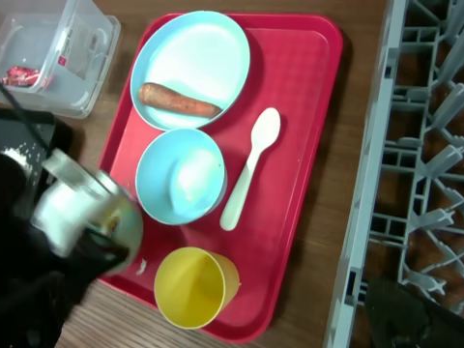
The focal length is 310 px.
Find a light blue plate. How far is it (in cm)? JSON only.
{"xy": [192, 59], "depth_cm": 45.9}
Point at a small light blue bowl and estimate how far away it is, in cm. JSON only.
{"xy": [173, 145], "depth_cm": 41.2}
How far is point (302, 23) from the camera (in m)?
0.405
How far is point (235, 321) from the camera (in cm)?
36.1
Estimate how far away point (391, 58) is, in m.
0.267
